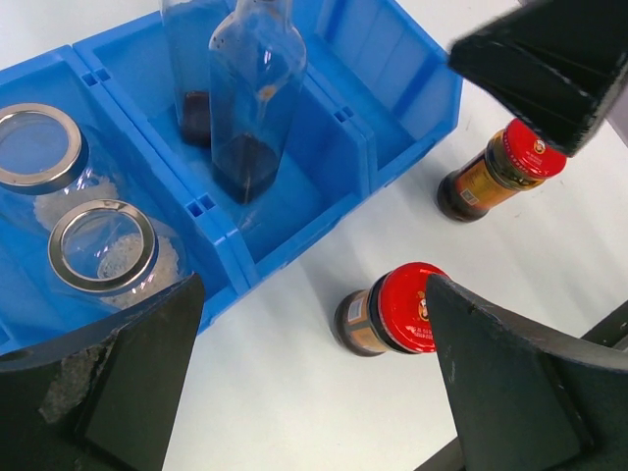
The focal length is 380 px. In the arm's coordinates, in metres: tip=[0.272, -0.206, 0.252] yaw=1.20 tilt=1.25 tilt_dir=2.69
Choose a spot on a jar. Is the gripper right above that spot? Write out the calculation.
Jar: pixel (380, 319)
Spot straight below the gripper: (257, 343)
Error right in the picture ≈ 0.076 m
Error up in the picture ≈ 0.006 m
Picture right, in the arm's axes = (cos(yaw), sin(yaw)) = (cos(1.20), sin(1.20)) = (0.362, 0.932)
Picture up, in the arm's axes = (-sin(yaw), cos(yaw)) = (-0.932, 0.362)
Move = error right × picture right + error up × picture up = 0.076 × (0.362, 0.932) + 0.006 × (-0.932, 0.362) = (0.022, 0.073) m
New position = tip + move = (0.272, -0.206) + (0.022, 0.073) = (0.294, -0.133) m
Distance to move = √(0.022² + 0.073²) = 0.076 m
Lined up (within 0.02 m)? 0.076 ≥ 0.02, so no
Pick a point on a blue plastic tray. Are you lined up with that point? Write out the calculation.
Blue plastic tray: pixel (55, 78)
Spot straight below the gripper: (257, 343)
Error right in the picture ≈ -0.178 m
Error up in the picture ≈ 0.189 m
Picture right, in the arm's axes = (cos(yaw), sin(yaw)) = (cos(1.20), sin(1.20)) = (0.362, 0.932)
Picture up, in the arm's axes = (-sin(yaw), cos(yaw)) = (-0.932, 0.362)
Move = error right × picture right + error up × picture up = -0.178 × (0.362, 0.932) + 0.189 × (-0.932, 0.362) = (-0.241, -0.097) m
New position = tip + move = (0.272, -0.206) + (-0.241, -0.097) = (0.031, -0.303) m
Distance to move = √((-0.241)² + (-0.097)²) = 0.260 m
Lined up (within 0.02 m)? 0.260 ≥ 0.02, so no
